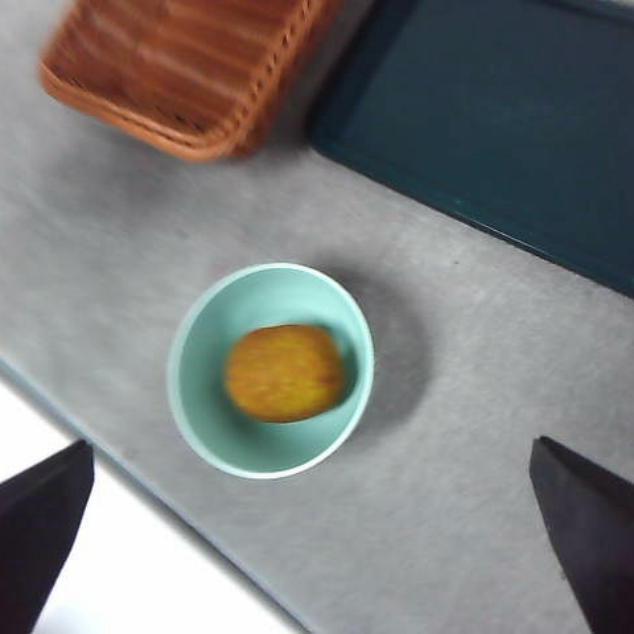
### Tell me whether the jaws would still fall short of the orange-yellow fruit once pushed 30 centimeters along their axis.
No.

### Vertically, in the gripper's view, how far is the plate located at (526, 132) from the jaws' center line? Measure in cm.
Up by 4.4 centimeters.

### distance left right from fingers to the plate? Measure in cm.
Right by 13.1 centimeters.

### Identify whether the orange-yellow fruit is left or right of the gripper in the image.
Left.

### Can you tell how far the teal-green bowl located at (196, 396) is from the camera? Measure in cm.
About 34.1 centimeters.

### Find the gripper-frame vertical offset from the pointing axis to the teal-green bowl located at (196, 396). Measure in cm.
Down by 9.5 centimeters.

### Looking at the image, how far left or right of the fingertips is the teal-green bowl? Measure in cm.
Left by 6.7 centimeters.

